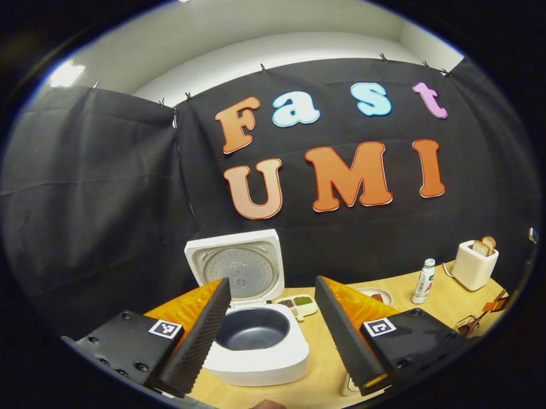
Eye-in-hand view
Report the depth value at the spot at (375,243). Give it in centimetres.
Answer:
Roughly 69.8 cm.
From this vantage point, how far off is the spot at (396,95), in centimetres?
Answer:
Roughly 54.8 cm.
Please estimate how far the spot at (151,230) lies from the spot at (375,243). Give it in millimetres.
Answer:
Roughly 1056 mm.
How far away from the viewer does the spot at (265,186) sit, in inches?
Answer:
Roughly 34.6 in.
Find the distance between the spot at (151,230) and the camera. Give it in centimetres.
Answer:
Roughly 74.2 cm.
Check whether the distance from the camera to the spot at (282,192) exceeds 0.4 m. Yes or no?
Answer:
Yes.
